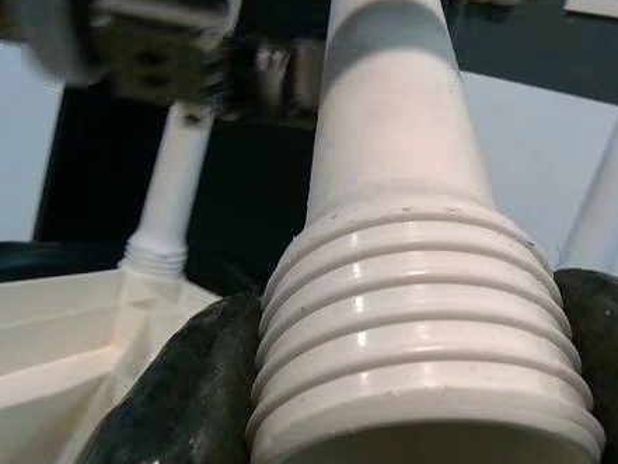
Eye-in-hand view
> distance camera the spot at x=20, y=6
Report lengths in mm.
115 millimetres
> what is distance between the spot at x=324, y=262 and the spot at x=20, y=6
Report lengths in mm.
86 millimetres
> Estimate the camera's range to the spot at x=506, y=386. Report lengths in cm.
6.0 centimetres
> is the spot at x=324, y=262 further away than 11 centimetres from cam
no
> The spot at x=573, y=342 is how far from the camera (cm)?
7.6 centimetres
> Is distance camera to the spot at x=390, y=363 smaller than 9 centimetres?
yes
